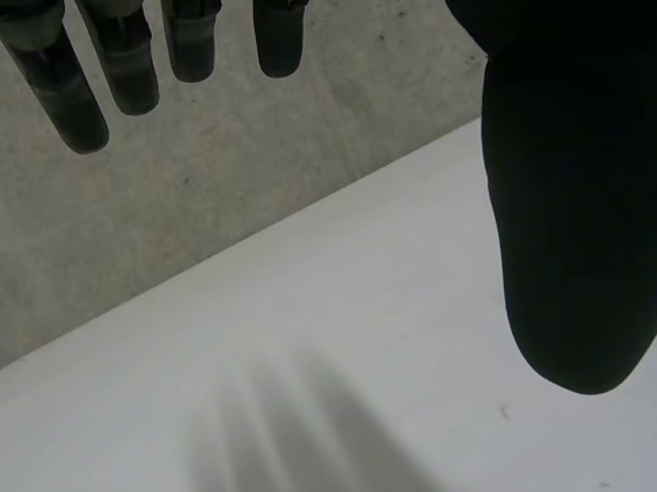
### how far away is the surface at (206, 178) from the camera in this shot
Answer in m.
0.67 m, roughly.

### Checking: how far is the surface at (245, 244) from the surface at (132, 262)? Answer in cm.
Approximately 15 cm.

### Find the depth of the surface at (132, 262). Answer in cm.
Close to 66 cm.

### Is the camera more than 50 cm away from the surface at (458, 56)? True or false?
True

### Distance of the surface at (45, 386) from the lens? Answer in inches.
Approximately 20 in.

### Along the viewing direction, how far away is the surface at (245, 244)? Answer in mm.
The camera is 671 mm from the surface at (245, 244).

